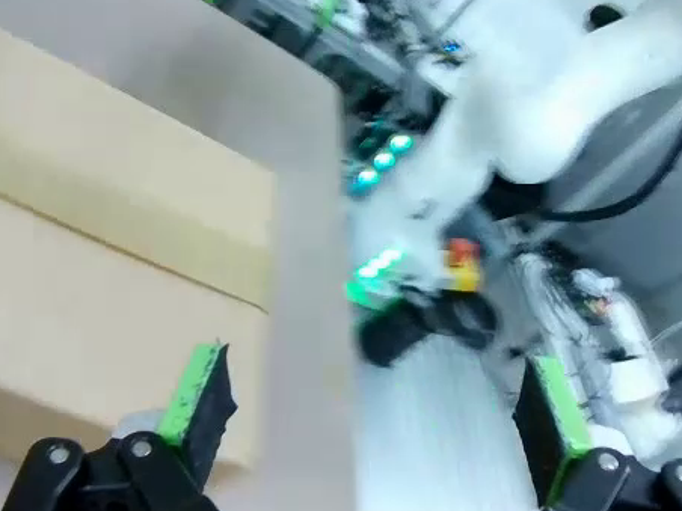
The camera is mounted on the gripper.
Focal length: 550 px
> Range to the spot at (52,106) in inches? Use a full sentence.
Relative to the camera, the spot at (52,106) sits at a depth of 12.5 in.
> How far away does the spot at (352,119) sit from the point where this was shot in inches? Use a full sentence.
The camera depth at the spot at (352,119) is 76.3 in.
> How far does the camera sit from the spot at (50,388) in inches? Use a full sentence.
The estimated depth of the spot at (50,388) from the camera is 8.6 in.
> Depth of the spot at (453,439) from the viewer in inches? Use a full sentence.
The spot at (453,439) lies at roughly 30.7 in from the camera.
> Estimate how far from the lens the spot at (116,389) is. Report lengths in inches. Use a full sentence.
The spot at (116,389) appears at a camera distance of 9.5 in.
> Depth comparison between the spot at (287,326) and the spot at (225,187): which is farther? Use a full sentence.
Given the spot at (287,326) and the spot at (225,187), the farther one from the lens is the spot at (287,326).
